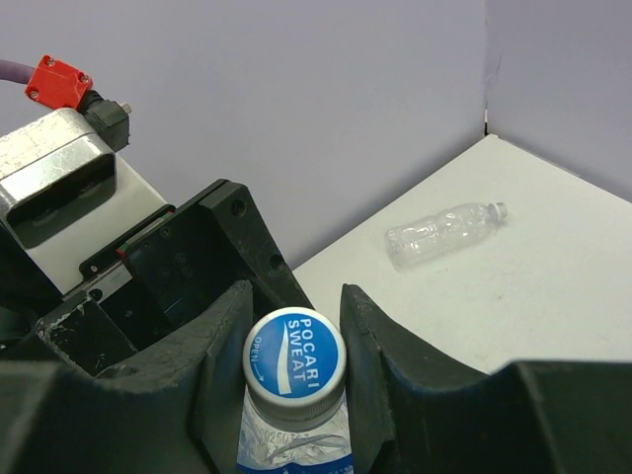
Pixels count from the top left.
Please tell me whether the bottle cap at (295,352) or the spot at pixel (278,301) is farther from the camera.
The spot at pixel (278,301).
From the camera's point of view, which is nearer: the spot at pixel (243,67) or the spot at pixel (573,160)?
The spot at pixel (243,67).
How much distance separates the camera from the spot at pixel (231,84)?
0.571 m.
